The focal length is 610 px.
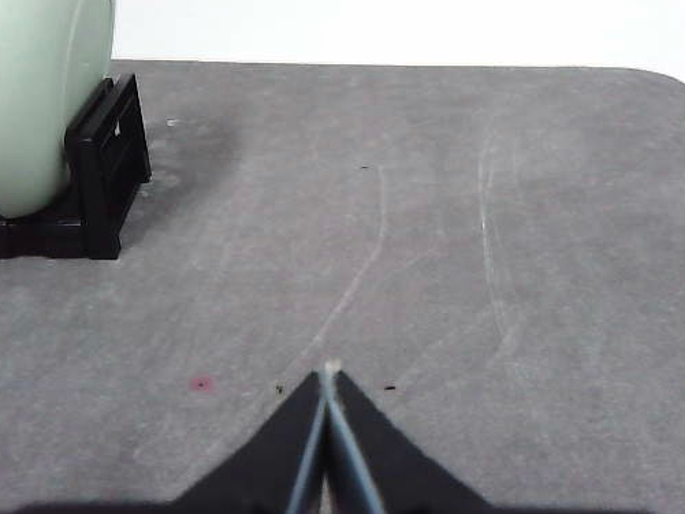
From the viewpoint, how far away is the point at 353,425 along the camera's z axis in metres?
0.102

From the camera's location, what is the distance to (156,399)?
0.921 feet

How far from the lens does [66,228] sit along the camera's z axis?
36.6 centimetres

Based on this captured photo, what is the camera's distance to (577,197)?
1.519ft

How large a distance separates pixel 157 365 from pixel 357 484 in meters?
0.231

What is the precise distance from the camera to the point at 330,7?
69.9 centimetres

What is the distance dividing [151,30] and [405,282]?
19.95 inches

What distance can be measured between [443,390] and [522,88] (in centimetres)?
48.1

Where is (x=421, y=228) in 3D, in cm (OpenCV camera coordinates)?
(5.4, -1.9, 42.0)

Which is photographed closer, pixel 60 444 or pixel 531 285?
pixel 60 444

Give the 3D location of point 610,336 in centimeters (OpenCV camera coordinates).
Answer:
(14.2, 4.2, 33.0)

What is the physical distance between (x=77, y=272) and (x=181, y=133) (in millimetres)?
220

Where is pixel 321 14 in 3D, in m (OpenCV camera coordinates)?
(-0.023, -0.274, 0.703)

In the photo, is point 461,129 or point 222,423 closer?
point 222,423

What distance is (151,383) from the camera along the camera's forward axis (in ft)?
0.951

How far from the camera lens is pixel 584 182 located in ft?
1.595

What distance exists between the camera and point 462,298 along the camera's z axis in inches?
13.97

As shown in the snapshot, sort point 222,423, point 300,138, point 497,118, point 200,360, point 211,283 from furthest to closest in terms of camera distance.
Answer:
point 497,118 → point 300,138 → point 211,283 → point 200,360 → point 222,423

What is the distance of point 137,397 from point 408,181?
276mm

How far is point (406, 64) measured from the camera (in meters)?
0.736

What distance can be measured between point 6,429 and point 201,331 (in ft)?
0.325

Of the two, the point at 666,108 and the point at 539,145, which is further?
the point at 666,108

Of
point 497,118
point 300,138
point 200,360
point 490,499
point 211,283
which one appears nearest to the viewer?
point 490,499
